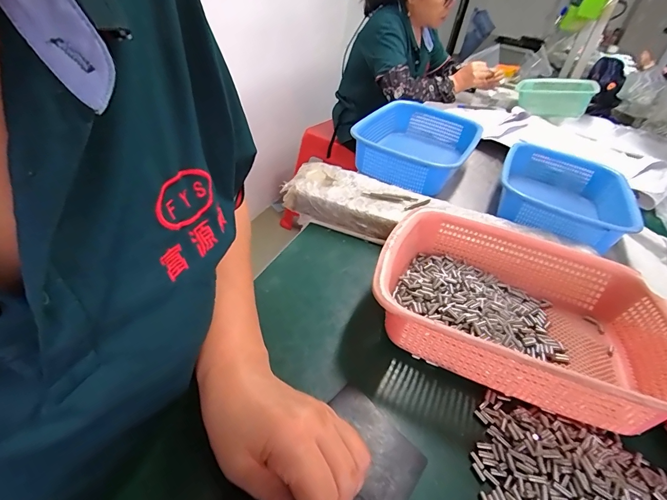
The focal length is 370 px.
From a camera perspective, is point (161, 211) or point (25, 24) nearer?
point (25, 24)

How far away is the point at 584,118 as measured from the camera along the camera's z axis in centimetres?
108.5

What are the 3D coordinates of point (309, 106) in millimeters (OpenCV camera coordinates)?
(-97, -571, 1466)

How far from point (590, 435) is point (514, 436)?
0.234 ft

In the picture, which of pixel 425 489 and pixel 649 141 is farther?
pixel 649 141

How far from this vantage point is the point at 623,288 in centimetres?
42.4

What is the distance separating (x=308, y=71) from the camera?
1.475m

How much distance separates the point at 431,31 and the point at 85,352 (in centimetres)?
135.8

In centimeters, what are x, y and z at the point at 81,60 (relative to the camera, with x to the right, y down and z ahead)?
(-9.3, -7.0, 13.6)

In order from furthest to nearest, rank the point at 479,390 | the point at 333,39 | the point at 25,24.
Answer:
the point at 333,39 > the point at 479,390 > the point at 25,24

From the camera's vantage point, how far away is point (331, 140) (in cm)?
142.6

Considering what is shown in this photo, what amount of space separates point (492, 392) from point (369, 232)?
0.262 metres

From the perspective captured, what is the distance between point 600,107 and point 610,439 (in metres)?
1.368

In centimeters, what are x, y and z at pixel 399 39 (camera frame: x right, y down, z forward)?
(19.8, -63.3, 110.3)

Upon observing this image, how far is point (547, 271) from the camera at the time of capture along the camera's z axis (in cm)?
46.0

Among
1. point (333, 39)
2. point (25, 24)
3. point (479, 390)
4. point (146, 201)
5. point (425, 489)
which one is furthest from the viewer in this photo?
point (333, 39)

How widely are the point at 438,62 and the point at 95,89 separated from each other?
1.424m

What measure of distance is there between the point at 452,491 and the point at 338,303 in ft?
0.664

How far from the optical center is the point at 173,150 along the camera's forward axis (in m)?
0.212

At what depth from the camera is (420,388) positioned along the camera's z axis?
0.353 metres

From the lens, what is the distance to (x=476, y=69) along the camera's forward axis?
1.126 m

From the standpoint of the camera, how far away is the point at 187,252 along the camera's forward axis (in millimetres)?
224

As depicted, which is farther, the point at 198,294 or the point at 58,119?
the point at 198,294
